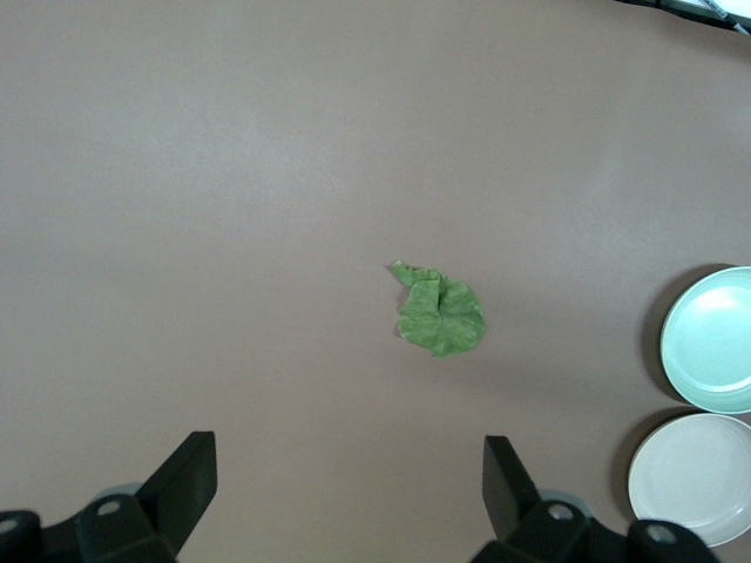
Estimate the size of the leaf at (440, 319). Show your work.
True span ≈ 11.7 cm
Opposite edges: (436, 269), (444, 356)
Span in pixels = sqrt((444 - 436)^2 + (356 - 269)^2) = 87 px
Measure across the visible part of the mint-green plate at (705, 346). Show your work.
True span ≈ 17.8 cm
Opposite edges: (705, 277), (705, 409)
Span in pixels = 409 - 277 = 132 px
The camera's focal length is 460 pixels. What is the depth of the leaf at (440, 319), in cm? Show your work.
Depth = focal length * true span / span in pixels = 460 * 11.7 / 87 = 61.9 cm
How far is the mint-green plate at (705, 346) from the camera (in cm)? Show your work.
Depth = focal length * true span / span in pixels = 460 * 17.8 / 132 = 62.0 cm
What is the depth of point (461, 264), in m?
0.599
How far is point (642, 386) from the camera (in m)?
0.620
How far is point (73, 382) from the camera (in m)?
0.621
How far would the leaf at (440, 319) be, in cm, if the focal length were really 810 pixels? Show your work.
Depth = focal length * true span / span in pixels = 810 * 11.7 / 87 = 108.9 cm
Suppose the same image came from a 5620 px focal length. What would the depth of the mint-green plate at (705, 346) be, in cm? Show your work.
Depth = focal length * true span / span in pixels = 5620 * 17.8 / 132 = 757.8 cm
